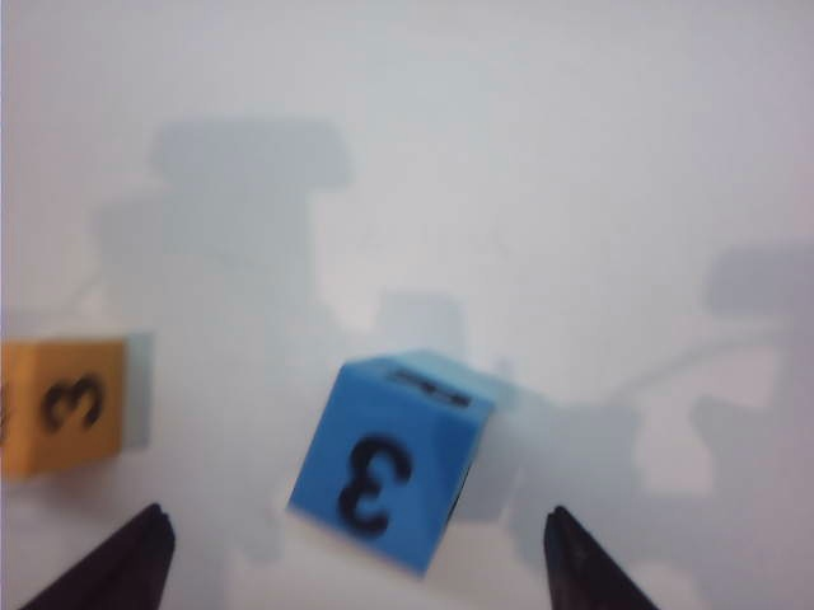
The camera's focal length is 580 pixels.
Input: The gripper is over the blue block near (397, 437) and must go to the orange block near (64, 386). Which way across the image should it move, right or left?
Output: left
Input: To crop this photo so the orange block near (64, 386) stays in but the blue block near (397, 437) is cut off, which side should I trim from, left or right?
Output: right
